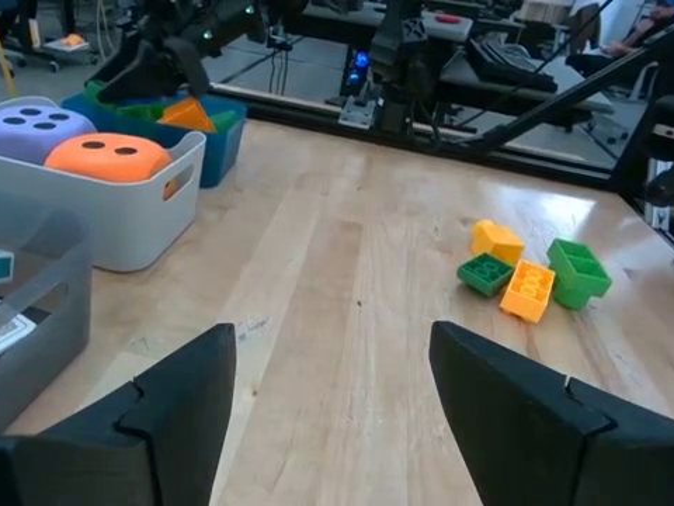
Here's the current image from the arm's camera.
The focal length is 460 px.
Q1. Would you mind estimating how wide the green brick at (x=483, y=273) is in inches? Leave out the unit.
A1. 1.5

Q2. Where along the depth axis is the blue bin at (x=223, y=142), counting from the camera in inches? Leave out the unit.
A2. 19.4

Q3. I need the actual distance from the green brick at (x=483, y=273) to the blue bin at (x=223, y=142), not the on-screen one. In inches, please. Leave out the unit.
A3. 11.6

